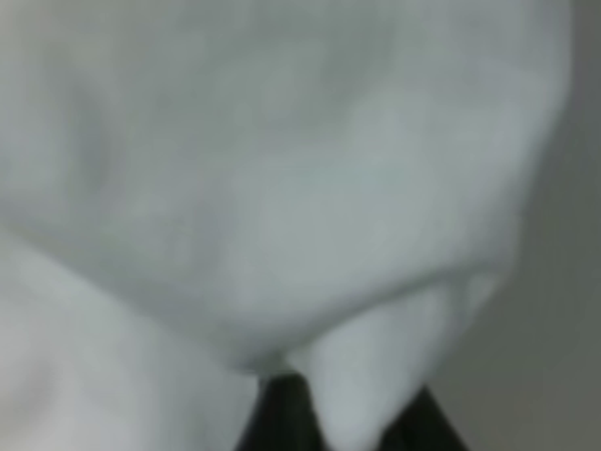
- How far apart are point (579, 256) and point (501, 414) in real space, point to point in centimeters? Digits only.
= 3.5
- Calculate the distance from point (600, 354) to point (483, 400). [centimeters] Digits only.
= 2.4
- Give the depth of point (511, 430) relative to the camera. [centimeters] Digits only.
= 19.8
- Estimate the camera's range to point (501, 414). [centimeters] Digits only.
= 19.7
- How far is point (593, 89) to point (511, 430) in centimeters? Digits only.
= 6.9
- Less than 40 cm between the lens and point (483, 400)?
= Yes.
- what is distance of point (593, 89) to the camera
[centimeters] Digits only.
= 18.2
